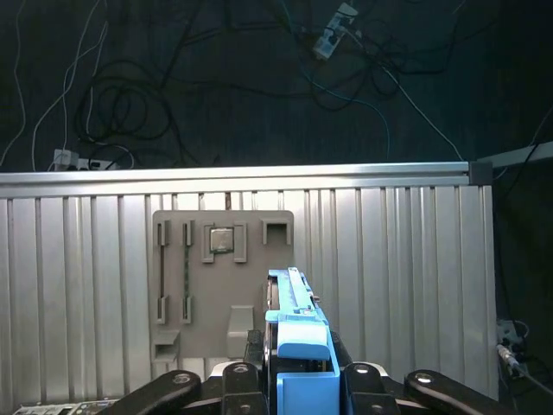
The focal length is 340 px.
From this vantage point, how far off is the grey fixture plate at (223,277)?
A. 2.90 metres
B. 1.62 metres
C. 0.50 metres
D. 0.90 metres
C. 0.50 metres
From the camera, how far is the ribbed metal table at (397,259)?
A. 0.12 metres
B. 0.25 metres
C. 0.53 metres
D. 0.06 metres
C. 0.53 metres
At what distance from the camera does the spot at (205,147) appear?
A. 0.17 metres
B. 0.67 metres
C. 0.33 metres
D. 1.34 metres
D. 1.34 metres
